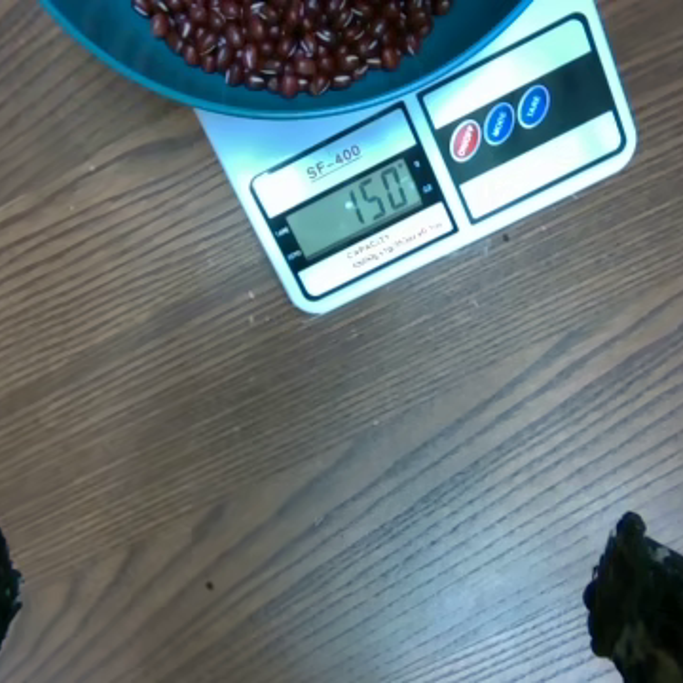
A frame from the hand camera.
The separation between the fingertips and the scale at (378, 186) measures 18.1 centimeters.
